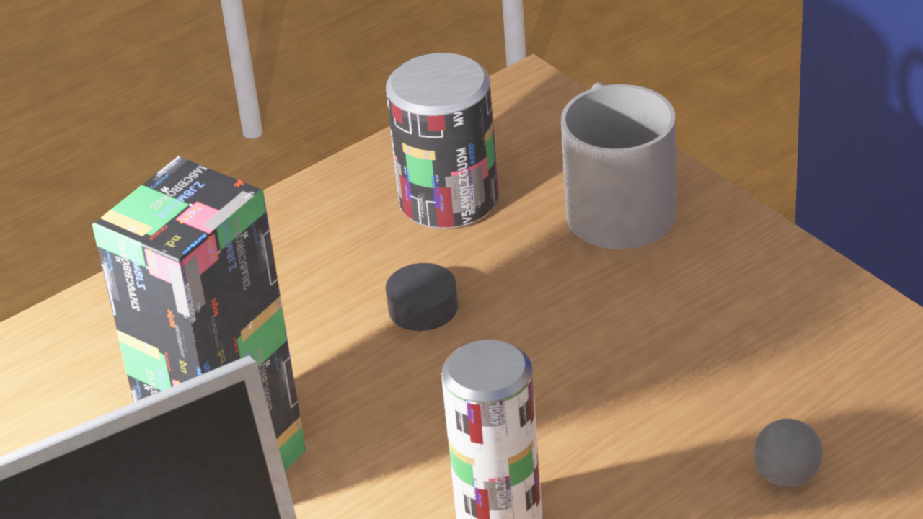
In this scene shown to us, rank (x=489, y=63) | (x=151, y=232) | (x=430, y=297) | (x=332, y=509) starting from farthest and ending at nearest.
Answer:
(x=489, y=63) → (x=430, y=297) → (x=332, y=509) → (x=151, y=232)

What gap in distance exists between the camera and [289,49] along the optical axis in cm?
322.4

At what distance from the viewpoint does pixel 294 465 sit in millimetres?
1410

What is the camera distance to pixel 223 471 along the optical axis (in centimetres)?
119.6

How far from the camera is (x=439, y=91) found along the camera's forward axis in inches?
60.24

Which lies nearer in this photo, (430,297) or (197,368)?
(197,368)

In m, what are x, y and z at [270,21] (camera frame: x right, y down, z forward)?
(-0.289, -0.360, 3.287)

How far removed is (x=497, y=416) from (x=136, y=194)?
0.250m

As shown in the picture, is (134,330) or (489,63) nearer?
(134,330)

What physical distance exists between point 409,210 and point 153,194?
0.335m

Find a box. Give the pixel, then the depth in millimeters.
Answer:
(198, 287), 1259 millimeters

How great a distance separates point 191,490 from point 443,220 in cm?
43.6

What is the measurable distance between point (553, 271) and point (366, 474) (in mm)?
230

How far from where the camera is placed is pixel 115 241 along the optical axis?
1.263 m

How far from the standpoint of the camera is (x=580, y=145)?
4.953 ft

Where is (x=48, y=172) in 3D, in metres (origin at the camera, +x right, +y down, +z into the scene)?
(-0.574, -0.121, 3.030)

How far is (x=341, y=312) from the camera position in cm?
152.3

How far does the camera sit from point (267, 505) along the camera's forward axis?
121.8 centimetres
